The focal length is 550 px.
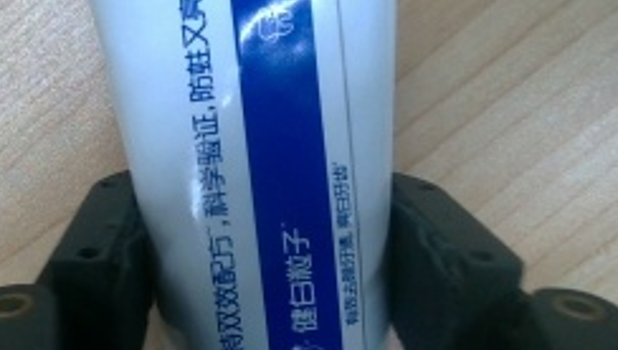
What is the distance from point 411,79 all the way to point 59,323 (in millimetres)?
74

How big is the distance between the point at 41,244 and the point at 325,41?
0.228 ft

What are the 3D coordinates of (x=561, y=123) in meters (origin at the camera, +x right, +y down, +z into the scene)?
(0.047, -0.009, 0.113)

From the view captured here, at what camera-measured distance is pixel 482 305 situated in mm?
71

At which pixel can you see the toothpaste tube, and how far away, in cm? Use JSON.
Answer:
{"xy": [262, 148], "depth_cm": 7.0}

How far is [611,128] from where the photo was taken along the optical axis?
4.50 inches

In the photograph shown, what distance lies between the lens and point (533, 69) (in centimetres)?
11.0

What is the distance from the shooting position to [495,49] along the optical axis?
108 mm

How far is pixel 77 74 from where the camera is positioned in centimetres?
9.6

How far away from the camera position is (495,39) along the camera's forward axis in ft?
0.352

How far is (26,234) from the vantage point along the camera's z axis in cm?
10.0

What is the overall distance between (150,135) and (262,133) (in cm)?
1.5

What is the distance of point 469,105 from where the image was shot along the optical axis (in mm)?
109

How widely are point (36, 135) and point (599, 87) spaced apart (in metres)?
0.105

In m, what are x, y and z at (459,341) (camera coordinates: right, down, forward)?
(0.019, 0.021, 0.072)

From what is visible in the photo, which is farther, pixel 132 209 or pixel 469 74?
pixel 469 74

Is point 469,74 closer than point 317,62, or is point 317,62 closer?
point 317,62
